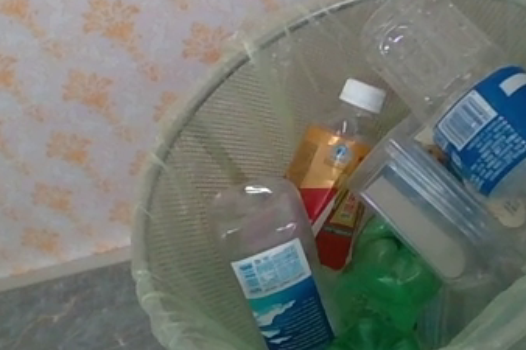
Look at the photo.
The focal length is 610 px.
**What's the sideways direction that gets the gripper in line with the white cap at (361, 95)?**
right

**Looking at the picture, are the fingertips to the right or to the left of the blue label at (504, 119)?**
left

